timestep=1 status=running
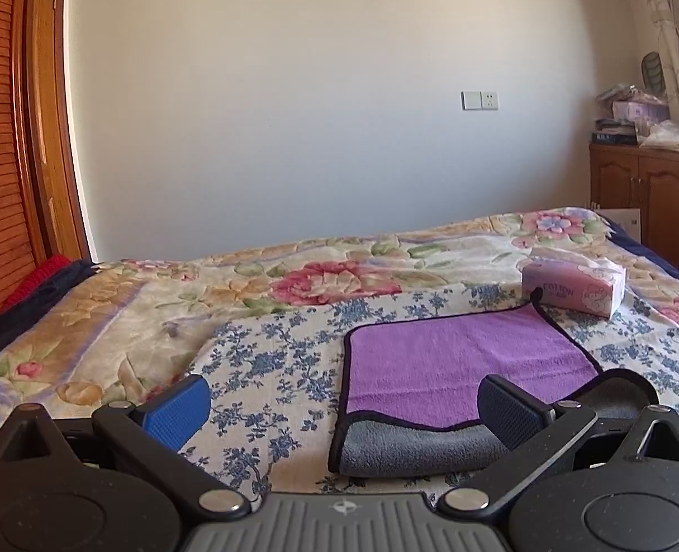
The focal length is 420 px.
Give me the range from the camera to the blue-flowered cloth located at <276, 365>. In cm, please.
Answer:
52.2 centimetres
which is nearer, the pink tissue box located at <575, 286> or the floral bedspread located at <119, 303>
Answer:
the pink tissue box
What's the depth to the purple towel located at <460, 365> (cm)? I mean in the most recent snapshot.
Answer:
45.8 centimetres
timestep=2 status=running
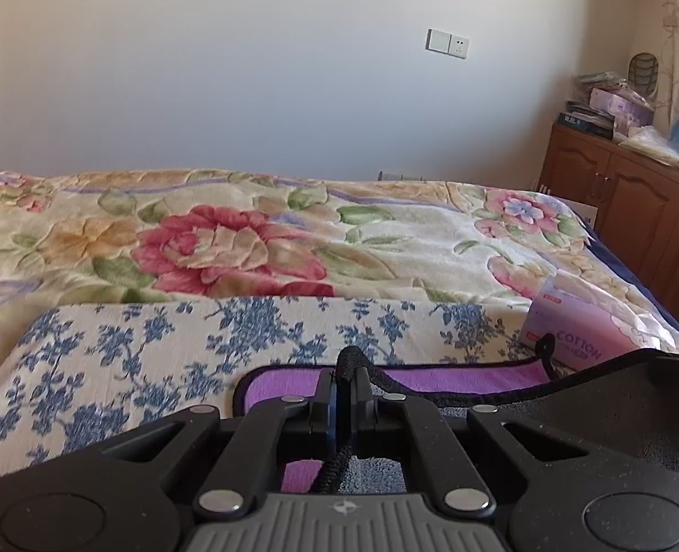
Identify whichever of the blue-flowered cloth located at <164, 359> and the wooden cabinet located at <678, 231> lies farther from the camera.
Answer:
the wooden cabinet
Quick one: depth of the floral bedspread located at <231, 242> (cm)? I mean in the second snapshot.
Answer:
58.0 centimetres
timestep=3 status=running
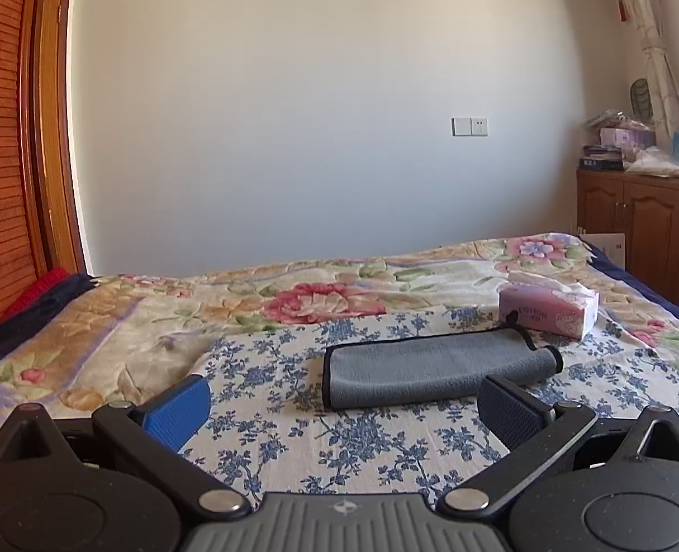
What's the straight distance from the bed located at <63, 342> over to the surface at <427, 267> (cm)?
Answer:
87.1 centimetres
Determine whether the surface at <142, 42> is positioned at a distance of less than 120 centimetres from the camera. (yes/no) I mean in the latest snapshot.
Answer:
no
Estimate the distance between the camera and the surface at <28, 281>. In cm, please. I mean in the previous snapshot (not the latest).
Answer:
40.5 centimetres
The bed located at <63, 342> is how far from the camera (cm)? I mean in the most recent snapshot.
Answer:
65.8 centimetres
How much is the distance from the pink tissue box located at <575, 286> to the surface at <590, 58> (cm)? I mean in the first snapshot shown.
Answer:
177.8 centimetres
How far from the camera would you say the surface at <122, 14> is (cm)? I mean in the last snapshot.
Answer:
155.8 centimetres
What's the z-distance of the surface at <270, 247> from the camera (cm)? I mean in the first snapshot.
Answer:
113.0 centimetres
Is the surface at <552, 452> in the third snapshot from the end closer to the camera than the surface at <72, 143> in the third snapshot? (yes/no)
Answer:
yes
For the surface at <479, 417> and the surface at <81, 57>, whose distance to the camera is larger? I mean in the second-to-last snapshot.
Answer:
the surface at <81, 57>
